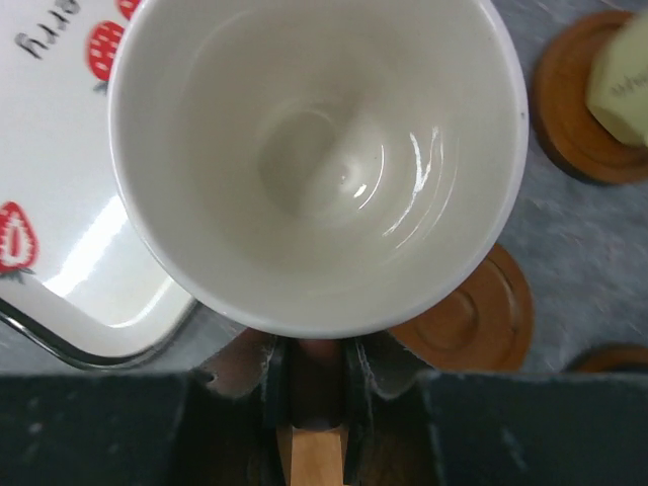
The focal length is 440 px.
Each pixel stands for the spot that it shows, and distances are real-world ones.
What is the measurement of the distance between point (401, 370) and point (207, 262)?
4.5 centimetres

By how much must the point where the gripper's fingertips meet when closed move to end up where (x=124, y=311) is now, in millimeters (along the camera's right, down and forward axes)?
(-111, 22, 98)

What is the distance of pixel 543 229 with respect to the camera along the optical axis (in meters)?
0.278

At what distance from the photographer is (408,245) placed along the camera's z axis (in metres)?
0.106

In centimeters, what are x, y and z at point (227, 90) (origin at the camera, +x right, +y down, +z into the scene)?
(-2.4, -3.8, 10.8)

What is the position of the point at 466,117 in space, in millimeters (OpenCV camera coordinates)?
(32, -28, 99)

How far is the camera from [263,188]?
0.414 ft

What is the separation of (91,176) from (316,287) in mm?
203

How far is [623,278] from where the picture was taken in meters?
0.283

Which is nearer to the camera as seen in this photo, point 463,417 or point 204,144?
point 463,417

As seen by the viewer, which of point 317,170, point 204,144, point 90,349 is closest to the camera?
point 204,144

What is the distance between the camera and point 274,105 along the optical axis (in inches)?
4.77

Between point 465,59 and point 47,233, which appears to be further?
point 47,233

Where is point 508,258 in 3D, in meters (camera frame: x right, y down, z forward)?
(0.111, 0.009, 0.264)

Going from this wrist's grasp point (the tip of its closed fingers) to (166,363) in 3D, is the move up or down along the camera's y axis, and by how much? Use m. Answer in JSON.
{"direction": "down", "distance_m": 0.053}

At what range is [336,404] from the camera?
0.339ft

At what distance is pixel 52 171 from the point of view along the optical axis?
0.807 feet

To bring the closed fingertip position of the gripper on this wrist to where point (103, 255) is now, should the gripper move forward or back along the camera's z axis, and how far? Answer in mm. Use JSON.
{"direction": "forward", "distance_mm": 98}

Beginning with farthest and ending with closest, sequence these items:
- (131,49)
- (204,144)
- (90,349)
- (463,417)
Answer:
(90,349) → (204,144) → (131,49) → (463,417)

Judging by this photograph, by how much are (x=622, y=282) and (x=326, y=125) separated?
25.5 centimetres

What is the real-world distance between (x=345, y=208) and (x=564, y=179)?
0.704 feet

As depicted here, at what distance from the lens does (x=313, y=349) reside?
101 millimetres

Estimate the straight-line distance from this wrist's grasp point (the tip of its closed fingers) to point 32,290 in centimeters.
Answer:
18.4

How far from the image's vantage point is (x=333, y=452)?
25.5 cm

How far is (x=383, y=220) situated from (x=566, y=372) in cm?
22.8

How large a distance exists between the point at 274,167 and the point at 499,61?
6.5 cm

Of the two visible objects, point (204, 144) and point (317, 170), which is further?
point (317, 170)
